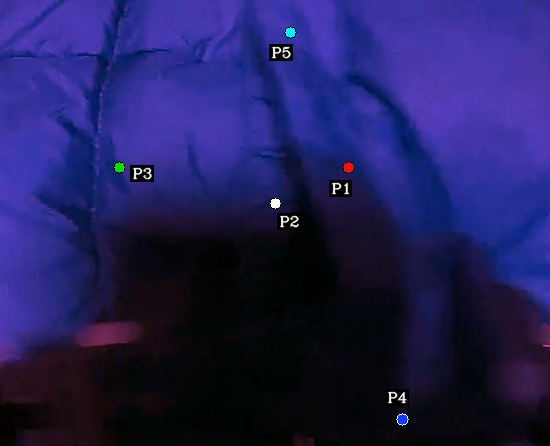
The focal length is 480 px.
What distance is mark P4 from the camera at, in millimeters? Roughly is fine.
111 mm
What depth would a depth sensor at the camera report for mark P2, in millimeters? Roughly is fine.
118 mm
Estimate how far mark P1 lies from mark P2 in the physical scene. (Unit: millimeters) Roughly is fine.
21 mm
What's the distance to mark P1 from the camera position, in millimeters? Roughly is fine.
120 mm
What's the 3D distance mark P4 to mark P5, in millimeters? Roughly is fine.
112 mm
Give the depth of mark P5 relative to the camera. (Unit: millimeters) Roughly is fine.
132 mm
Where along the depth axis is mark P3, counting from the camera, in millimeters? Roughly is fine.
118 mm
